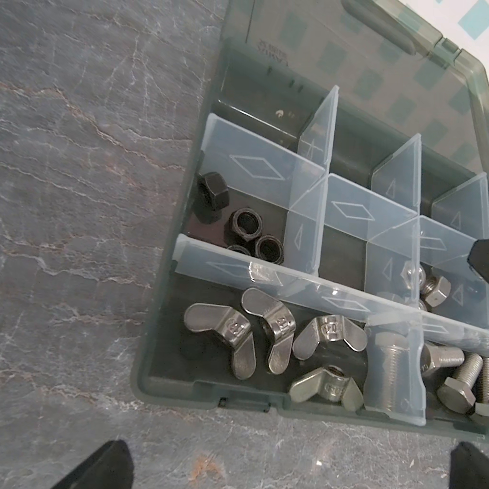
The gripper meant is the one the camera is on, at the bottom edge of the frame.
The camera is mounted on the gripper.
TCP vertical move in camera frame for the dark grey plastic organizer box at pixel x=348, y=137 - Up
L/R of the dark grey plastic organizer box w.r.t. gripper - Right
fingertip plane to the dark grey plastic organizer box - 21 cm
